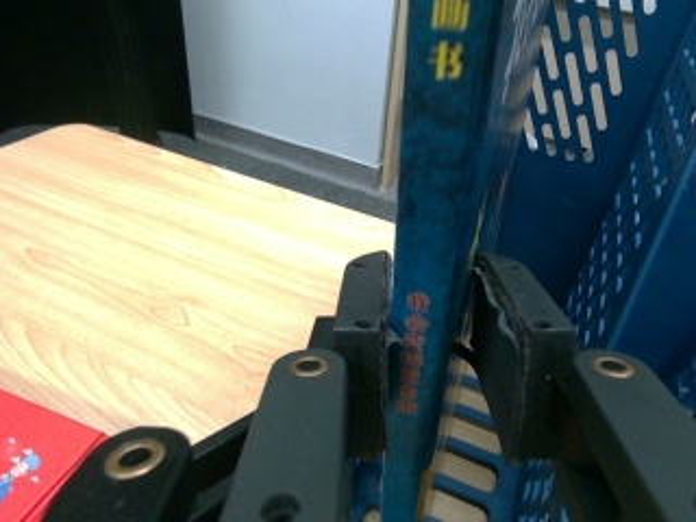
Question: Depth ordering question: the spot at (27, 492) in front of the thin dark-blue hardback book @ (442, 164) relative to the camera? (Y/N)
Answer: N

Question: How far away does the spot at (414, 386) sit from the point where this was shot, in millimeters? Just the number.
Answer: 84

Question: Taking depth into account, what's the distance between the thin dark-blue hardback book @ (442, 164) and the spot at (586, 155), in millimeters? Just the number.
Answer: 228

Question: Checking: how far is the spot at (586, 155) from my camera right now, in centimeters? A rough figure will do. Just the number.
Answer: 25

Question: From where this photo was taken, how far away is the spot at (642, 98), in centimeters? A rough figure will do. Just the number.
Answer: 23

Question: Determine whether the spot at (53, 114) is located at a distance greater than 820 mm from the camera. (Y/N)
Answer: Y

